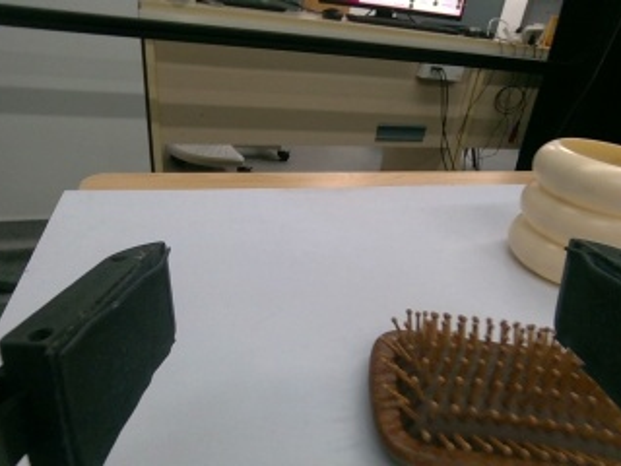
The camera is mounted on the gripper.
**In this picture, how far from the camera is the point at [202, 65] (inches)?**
The camera is 52.0 in from the point at [202, 65].

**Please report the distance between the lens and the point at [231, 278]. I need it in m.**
The camera is 0.292 m from the point at [231, 278].

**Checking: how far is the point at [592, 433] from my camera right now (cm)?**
Roughly 17.7 cm from the viewpoint.

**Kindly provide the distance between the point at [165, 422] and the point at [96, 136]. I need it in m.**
That's roughly 1.321 m.

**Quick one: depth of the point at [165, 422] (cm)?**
I'd say 19.1 cm.

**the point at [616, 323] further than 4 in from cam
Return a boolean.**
false

